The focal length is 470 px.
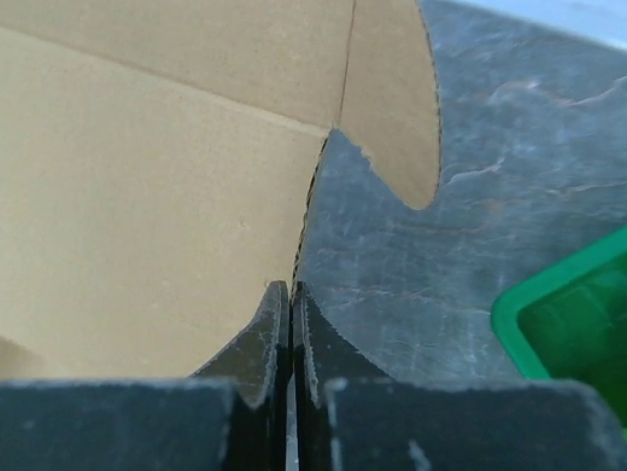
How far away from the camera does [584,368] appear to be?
29.7 centimetres

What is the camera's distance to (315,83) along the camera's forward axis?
0.478 ft

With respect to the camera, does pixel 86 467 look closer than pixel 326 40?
Yes

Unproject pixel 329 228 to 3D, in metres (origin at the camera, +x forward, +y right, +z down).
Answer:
(0.343, 0.012, -0.005)

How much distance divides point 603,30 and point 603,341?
212 mm

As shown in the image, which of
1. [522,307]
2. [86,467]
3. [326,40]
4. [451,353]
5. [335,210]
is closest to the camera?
[86,467]

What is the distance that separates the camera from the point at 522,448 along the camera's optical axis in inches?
1.25

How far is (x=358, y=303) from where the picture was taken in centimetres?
33.1

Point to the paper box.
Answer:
(95, 187)

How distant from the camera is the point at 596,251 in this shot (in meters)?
0.25

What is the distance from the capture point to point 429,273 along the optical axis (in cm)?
32.6

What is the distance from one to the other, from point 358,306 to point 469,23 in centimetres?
22.3

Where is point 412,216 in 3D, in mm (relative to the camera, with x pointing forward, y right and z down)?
(334, 70, -13)

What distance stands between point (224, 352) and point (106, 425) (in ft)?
0.20

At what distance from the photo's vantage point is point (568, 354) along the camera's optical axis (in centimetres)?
30.0

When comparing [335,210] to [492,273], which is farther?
[335,210]

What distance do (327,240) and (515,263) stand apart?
12.8cm

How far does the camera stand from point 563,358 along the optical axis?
0.30m
